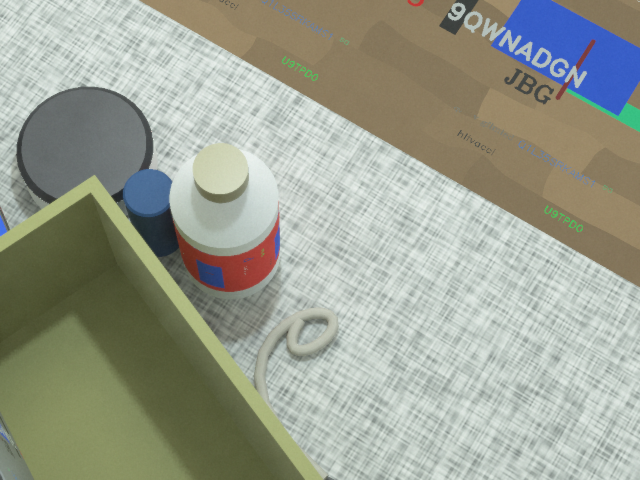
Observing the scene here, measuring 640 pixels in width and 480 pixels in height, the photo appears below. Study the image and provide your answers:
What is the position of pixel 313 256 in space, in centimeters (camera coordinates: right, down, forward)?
(-0.4, 1.0, 86.4)

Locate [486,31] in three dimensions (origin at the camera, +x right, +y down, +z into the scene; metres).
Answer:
(0.213, -0.267, 1.760)

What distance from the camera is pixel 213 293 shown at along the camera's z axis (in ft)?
2.782

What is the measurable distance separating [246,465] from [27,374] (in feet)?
0.474

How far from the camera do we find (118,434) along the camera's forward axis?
82.0cm

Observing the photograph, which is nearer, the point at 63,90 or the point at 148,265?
the point at 148,265

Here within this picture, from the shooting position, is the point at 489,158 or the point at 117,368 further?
the point at 489,158

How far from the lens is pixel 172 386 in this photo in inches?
32.69

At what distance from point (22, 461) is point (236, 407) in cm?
13.3

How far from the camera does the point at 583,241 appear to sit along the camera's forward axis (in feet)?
5.451

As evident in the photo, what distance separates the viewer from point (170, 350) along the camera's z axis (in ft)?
2.750

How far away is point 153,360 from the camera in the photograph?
32.90 inches

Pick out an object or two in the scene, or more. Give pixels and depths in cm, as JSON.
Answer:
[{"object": "can", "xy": [83, 144], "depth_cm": 85.0}]

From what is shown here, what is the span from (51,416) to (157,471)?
73mm

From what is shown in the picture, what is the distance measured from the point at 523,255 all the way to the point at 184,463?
0.248m

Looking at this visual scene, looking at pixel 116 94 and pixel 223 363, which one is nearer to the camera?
pixel 223 363

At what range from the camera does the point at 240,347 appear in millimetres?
843

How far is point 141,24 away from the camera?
920 millimetres
